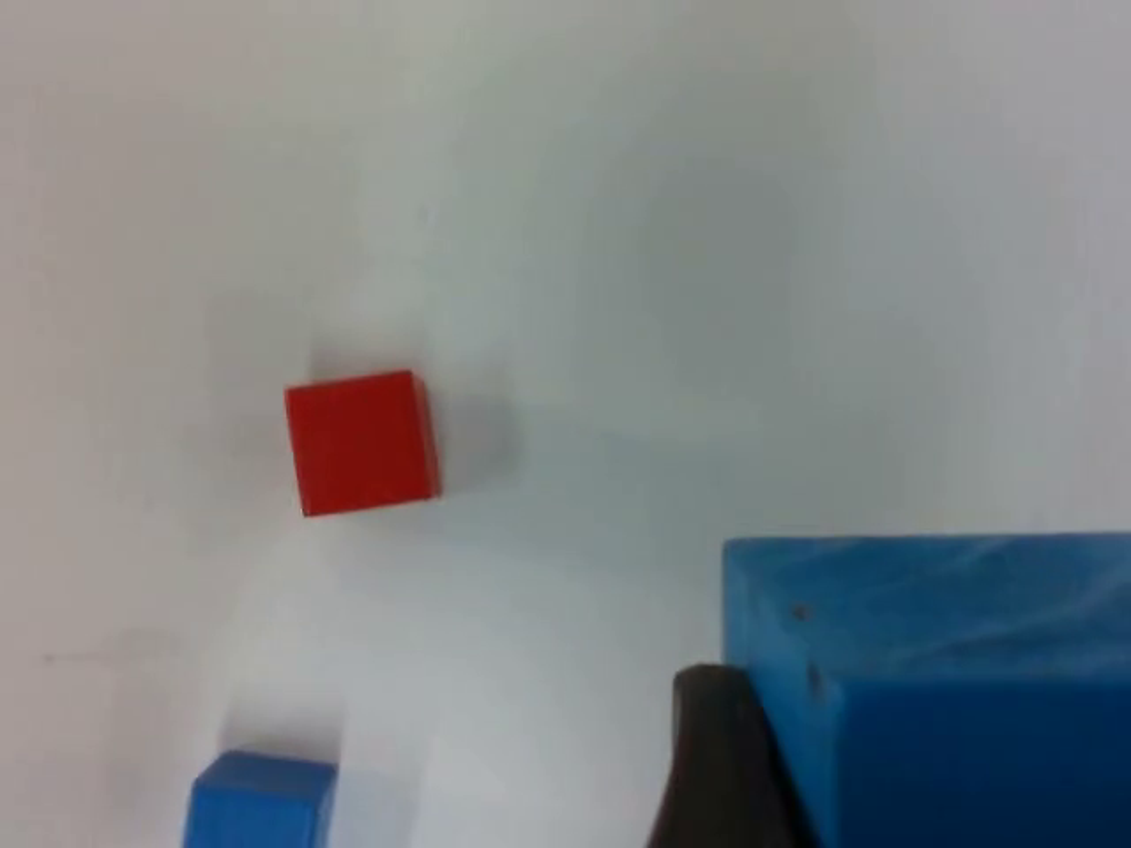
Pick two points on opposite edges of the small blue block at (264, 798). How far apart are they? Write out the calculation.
Actual size ≈ 3.0 cm
Edge pixels: (189, 798), (331, 798)
Apparent size = 331 - 189 = 142 px
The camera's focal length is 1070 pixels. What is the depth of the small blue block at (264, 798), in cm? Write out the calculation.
Distance = focal length * actual size / apparent size = 1070 * 3.0 / 142 = 22.6 cm
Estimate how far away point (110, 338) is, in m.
0.265
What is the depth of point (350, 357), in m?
0.267
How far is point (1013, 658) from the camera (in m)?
0.087
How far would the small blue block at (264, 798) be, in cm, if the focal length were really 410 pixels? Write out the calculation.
Distance = focal length * actual size / apparent size = 410 * 3.0 / 142 = 8.7 cm
